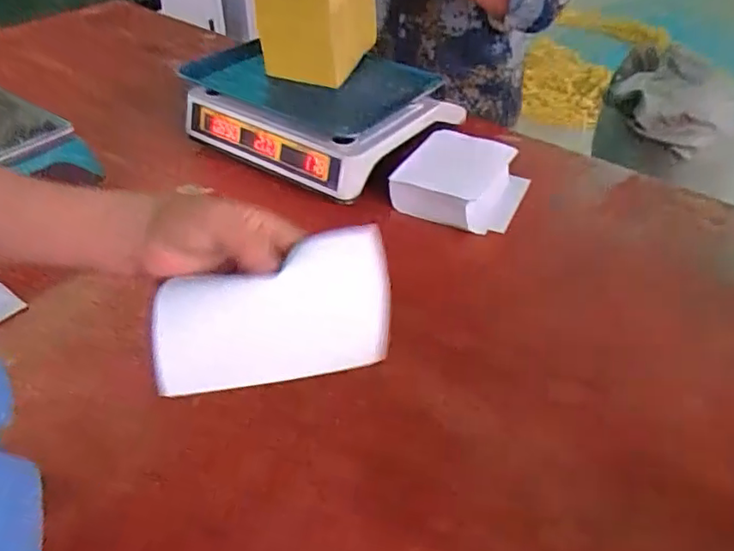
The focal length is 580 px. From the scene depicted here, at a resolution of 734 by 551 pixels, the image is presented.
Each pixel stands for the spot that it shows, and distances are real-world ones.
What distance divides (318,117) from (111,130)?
0.432 m

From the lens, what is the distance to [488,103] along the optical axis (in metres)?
1.089

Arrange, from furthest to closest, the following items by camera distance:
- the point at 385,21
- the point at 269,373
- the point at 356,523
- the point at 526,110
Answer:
the point at 526,110, the point at 385,21, the point at 356,523, the point at 269,373

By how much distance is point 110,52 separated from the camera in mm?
1130

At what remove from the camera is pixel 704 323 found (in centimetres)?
63.7

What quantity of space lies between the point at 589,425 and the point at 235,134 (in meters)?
0.582

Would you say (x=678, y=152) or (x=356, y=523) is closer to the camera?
(x=356, y=523)

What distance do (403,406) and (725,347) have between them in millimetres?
352

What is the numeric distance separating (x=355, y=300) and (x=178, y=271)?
0.419ft

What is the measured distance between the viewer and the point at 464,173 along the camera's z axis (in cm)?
79.0

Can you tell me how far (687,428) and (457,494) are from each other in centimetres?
23.4

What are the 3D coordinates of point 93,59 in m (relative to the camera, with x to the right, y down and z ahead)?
(-0.515, -0.405, 1.102)

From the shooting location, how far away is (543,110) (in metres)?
2.682

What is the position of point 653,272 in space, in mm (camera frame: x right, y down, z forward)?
(349, -3, 708)

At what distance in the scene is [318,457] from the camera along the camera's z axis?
19.32 inches

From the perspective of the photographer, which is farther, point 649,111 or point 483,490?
point 649,111

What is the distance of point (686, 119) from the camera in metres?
1.539

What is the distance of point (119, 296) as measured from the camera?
0.618 meters

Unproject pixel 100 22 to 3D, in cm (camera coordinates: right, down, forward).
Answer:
(-55.8, -52.9, 122.8)

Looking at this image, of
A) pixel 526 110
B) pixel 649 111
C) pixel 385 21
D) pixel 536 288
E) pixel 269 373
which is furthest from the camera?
pixel 526 110

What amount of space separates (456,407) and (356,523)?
0.146 metres

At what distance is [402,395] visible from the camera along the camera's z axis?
1.803 ft

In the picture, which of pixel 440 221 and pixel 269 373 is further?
pixel 440 221
